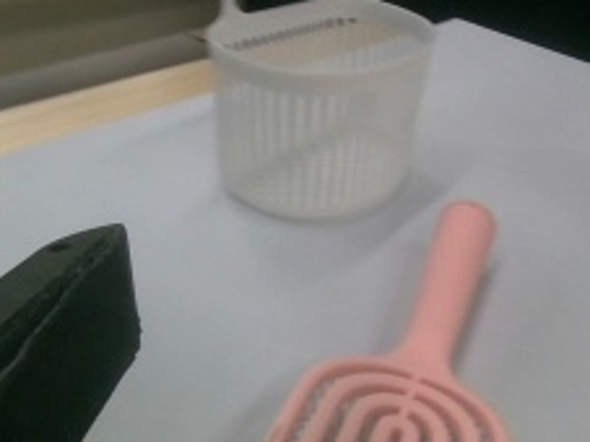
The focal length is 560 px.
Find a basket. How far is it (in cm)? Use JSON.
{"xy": [320, 113], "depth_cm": 27.0}
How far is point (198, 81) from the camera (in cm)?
50.1
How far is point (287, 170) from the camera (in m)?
0.293
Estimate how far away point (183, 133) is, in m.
0.382
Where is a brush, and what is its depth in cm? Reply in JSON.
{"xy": [419, 404], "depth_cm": 19.2}
